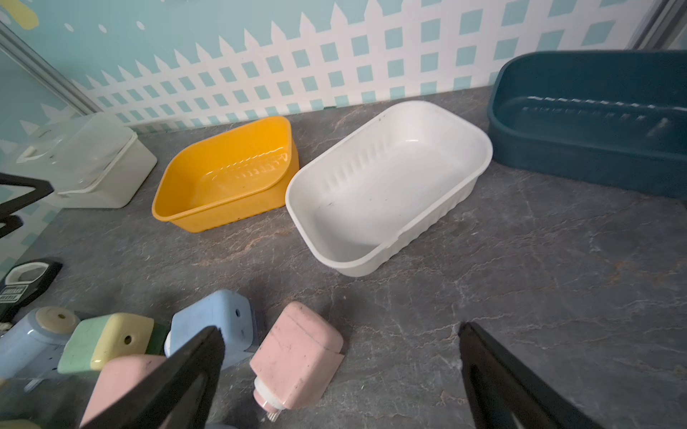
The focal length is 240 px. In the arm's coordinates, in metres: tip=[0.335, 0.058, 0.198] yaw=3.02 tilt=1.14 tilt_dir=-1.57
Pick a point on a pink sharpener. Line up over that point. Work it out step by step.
Pink sharpener: pixel (297, 359)
Where the gripper would land: (388, 382)
Offset right in the picture: about -0.067 m
Offset up in the picture: about 0.011 m
Picture right, in the arm's axes = (cos(yaw), sin(yaw)) = (cos(3.02), sin(3.02)) = (-0.993, 0.121)
Picture up, in the arm's axes = (-sin(yaw), cos(yaw)) = (-0.121, -0.993)
Move = offset right * picture right + offset up * picture up = -0.067 * (-0.993, 0.121) + 0.011 * (-0.121, -0.993) = (0.065, -0.019) m
Goal = tip + move = (0.335, 0.058) + (0.065, -0.019) = (0.400, 0.039) m
Length of the move = sqrt(0.065^2 + (-0.019)^2) = 0.068 m
Already lined up (within 0.02 m)? 0.068 >= 0.02, so no
